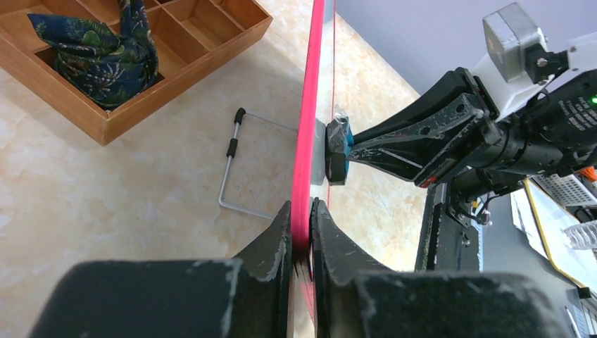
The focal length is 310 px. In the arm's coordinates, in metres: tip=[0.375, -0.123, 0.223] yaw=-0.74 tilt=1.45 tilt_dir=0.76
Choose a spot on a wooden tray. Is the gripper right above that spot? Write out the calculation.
Wooden tray: pixel (204, 29)
Where the gripper would land: (206, 286)
Offset right in the picture ≈ -0.068 m
Offset up in the picture ≈ 0.374 m
Picture right, in the arm's axes = (cos(yaw), sin(yaw)) = (cos(-0.74), sin(-0.74)) = (0.738, -0.674)
Picture up, in the arm's axes = (-sin(yaw), cos(yaw)) = (0.674, 0.738)
Move = offset right × picture right + offset up × picture up = -0.068 × (0.738, -0.674) + 0.374 × (0.674, 0.738) = (0.202, 0.322) m
New position = tip + move = (0.375, -0.123) + (0.202, 0.322) = (0.577, 0.199) m
Distance to move = √(0.202² + 0.322²) = 0.380 m
Lined up (within 0.02 m)? 0.380 ≥ 0.02, so no
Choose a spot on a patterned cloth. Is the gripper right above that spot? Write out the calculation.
Patterned cloth: pixel (106, 61)
Where the gripper would land: (206, 286)
Offset right in the picture ≈ -0.143 m
Offset up in the picture ≈ 0.180 m
Picture right, in the arm's axes = (cos(yaw), sin(yaw)) = (cos(-0.74), sin(-0.74)) = (0.738, -0.674)
Picture up, in the arm's axes = (-sin(yaw), cos(yaw)) = (0.674, 0.738)
Move = offset right × picture right + offset up × picture up = -0.143 × (0.738, -0.674) + 0.180 × (0.674, 0.738) = (0.016, 0.229) m
New position = tip + move = (0.375, -0.123) + (0.016, 0.229) = (0.391, 0.106) m
Distance to move = √(0.016² + 0.229²) = 0.230 m
Lined up (within 0.02 m)? 0.230 ≥ 0.02, so no
